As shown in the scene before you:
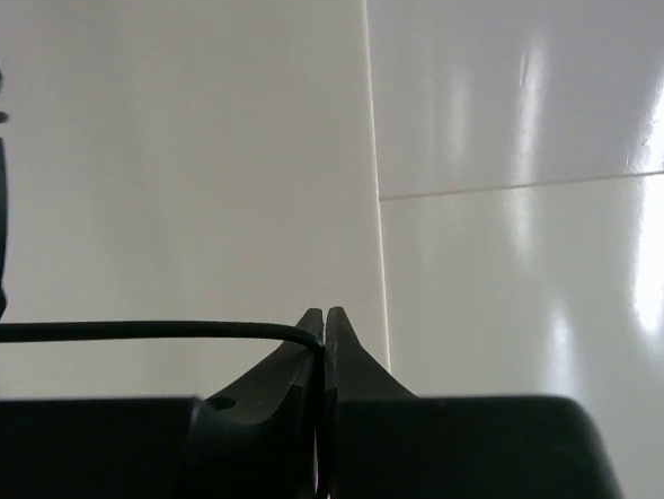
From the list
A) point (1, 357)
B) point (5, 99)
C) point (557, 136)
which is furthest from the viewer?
point (1, 357)

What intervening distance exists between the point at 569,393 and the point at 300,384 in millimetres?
682

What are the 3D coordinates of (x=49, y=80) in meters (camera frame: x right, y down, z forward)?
(-0.290, -0.173, 0.461)

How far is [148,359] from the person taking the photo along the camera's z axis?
0.579 meters

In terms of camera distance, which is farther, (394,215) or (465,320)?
(465,320)

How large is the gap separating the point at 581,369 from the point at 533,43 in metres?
0.444

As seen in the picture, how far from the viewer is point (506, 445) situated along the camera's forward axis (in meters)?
0.031

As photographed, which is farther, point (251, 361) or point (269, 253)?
point (251, 361)

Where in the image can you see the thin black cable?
(149, 332)

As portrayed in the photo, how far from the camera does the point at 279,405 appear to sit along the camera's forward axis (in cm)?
7.0

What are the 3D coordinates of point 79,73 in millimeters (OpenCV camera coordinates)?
(-258, -179, 460)

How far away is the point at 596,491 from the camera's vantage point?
2.9 cm

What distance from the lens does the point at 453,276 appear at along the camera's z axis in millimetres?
573

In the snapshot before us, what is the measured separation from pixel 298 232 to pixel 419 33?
0.839 feet

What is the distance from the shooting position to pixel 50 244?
521 mm

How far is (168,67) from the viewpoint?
461mm

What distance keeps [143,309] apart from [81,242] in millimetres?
107

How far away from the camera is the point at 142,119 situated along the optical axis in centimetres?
47.7
